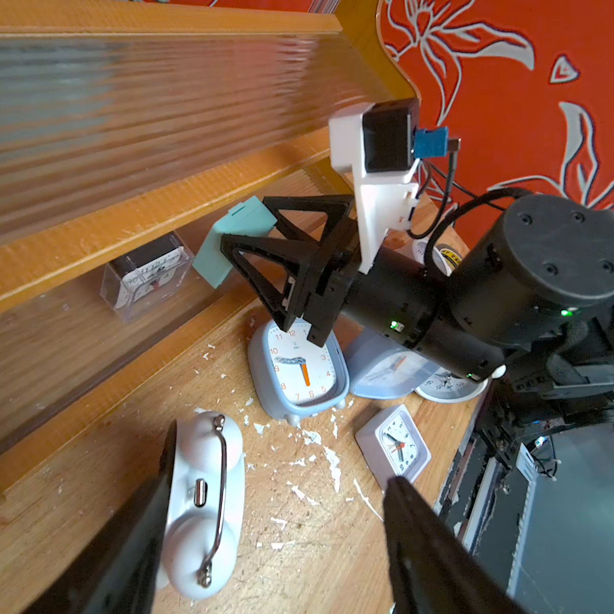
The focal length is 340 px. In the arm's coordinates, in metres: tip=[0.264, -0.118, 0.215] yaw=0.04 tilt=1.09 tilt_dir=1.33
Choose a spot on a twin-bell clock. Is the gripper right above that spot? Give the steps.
Twin-bell clock: at (204, 505)
Spot straight below the gripper: (139, 510)
Error right in the picture ≈ 0.019 m
Error up in the picture ≈ 0.000 m
Picture right, in the arm's axes = (cos(yaw), sin(yaw)) = (cos(0.04), sin(0.04)) = (0.999, 0.040)
Picture up, in the arm's axes = (-sin(yaw), cos(yaw)) = (-0.040, 0.999)
Move = error right * picture right + error up * picture up = 0.019 * (0.999, 0.040) + 0.000 * (-0.040, 0.999) = (0.019, 0.001) m
New position = tip + move = (0.264, -0.118) + (0.019, 0.001) = (0.283, -0.117) m
Length of the move = sqrt(0.019^2 + 0.001^2) = 0.019 m
Lined up (within 0.02 m)? 0.019 < 0.02, so yes
